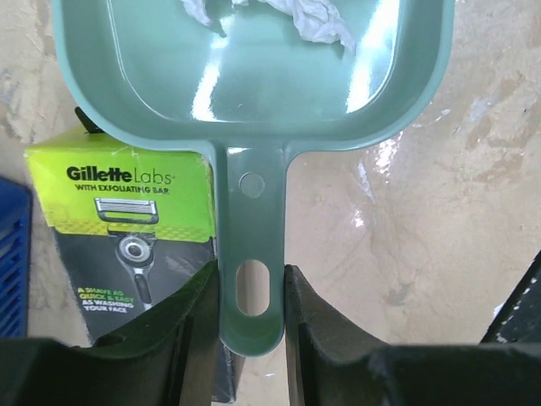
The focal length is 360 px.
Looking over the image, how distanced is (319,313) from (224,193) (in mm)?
59

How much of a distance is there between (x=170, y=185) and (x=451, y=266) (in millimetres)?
185

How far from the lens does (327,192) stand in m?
0.22

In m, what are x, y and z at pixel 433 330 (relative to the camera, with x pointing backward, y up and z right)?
(-0.256, -0.094, 0.120)

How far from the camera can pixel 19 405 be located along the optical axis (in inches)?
1.24

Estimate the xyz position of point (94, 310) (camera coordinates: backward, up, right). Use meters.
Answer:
(-0.221, -0.068, -0.111)

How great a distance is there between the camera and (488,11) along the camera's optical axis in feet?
0.55

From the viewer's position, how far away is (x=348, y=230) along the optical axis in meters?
0.23

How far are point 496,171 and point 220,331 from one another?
0.17 metres

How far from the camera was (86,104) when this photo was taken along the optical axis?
12.3 cm

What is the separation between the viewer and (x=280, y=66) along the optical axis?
0.15m

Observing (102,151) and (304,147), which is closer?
(304,147)

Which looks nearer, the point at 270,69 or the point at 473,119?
the point at 270,69

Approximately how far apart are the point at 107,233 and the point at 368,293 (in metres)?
0.17

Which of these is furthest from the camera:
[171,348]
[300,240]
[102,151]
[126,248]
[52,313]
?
[52,313]

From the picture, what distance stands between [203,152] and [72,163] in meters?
0.09

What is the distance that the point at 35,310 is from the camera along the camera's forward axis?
0.31m

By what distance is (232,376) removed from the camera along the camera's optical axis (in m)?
0.23

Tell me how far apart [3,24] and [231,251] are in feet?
0.63

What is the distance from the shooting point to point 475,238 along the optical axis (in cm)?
21.9

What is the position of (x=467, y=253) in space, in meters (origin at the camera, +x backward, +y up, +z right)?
(-0.225, -0.033, 0.127)

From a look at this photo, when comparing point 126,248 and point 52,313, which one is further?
point 52,313

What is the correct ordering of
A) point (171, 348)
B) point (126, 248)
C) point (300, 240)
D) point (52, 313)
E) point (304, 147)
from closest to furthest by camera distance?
point (171, 348) → point (304, 147) → point (126, 248) → point (300, 240) → point (52, 313)
